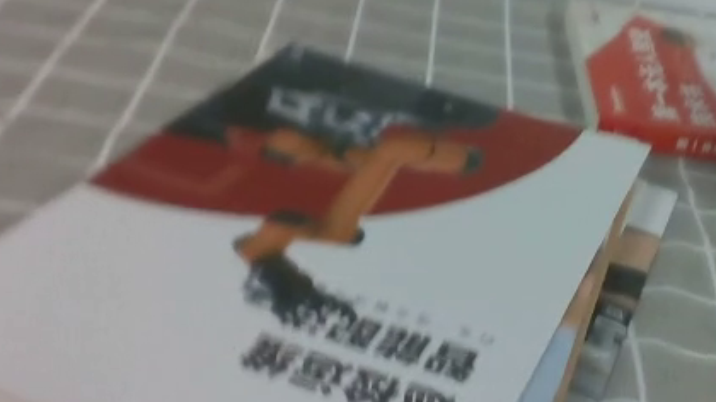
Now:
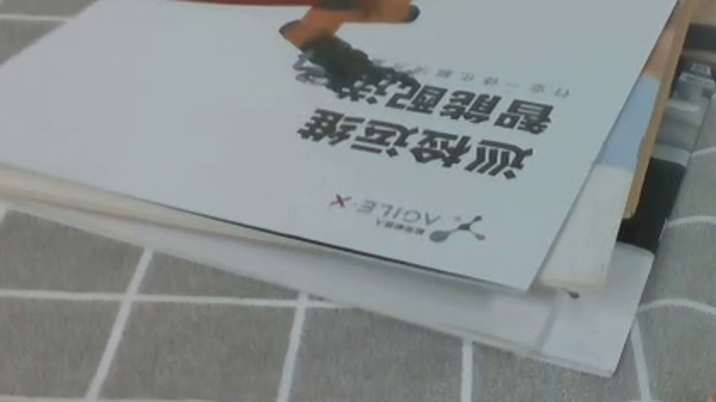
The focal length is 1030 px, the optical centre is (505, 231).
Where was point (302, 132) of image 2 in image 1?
[244, 359]
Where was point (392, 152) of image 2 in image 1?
[326, 390]
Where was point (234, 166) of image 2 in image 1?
[177, 392]
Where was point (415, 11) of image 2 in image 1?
[361, 233]
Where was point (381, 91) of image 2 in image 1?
[321, 319]
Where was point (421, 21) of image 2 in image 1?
[366, 245]
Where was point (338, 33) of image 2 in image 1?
[287, 251]
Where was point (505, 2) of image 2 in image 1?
[444, 233]
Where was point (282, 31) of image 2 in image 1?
[234, 244]
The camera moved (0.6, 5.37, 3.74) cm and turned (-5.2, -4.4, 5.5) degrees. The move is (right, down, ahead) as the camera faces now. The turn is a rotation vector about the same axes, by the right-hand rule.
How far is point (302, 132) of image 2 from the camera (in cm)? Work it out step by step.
Match in image 1: (244, 359)
Lens distortion: small
Without the rotation = (244, 359) rotated by (5.2, 4.4, -5.5) degrees = (337, 284)
Disparity in y = 284 - 132 = 152 px
Pixels from centre = 284 - 231 = 53 px
Depth = (focal length * move down - pixels from centre * move ahead) / disparity = (1030 * 5.37 - 53 * 3.74) / 152 = (5531.1 - 198.22) / 152 = 5332.88 / 152 = 35.1 cm
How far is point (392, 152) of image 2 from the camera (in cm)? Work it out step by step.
Match in image 1: (326, 390)
Lens distortion: small
Without the rotation = (326, 390) rotated by (5.2, 4.4, -5.5) degrees = (419, 307)
Disparity in y = 307 - 152 = 155 px
Pixels from centre = 307 - 231 = 76 px
Depth = (focal length * move down - pixels from centre * move ahead) / disparity = (1030 * 5.37 - 76 * 3.74) / 155 = (5531.1 - 284.24) / 155 = 5246.86 / 155 = 33.9 cm
